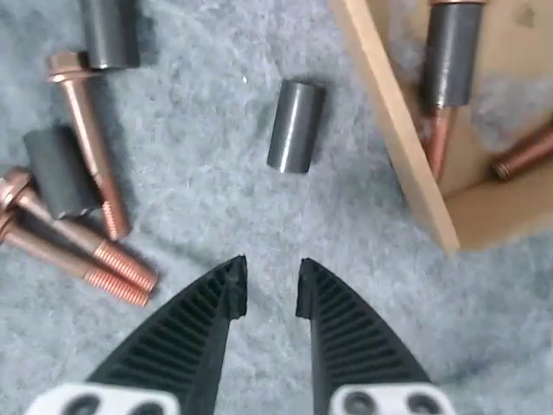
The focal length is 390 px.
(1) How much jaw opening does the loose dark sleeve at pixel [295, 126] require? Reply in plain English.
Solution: Side to side, the width of the loose dark sleeve at pixel [295, 126] is about 0.7 inches.
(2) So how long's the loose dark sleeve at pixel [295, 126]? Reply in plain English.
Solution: The overall length of the loose dark sleeve at pixel [295, 126] works out to 1.4 inches.
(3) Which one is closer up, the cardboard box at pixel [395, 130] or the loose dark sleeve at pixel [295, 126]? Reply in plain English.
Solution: Between the cardboard box at pixel [395, 130] and the loose dark sleeve at pixel [295, 126], the one that comes first in depth is the cardboard box.
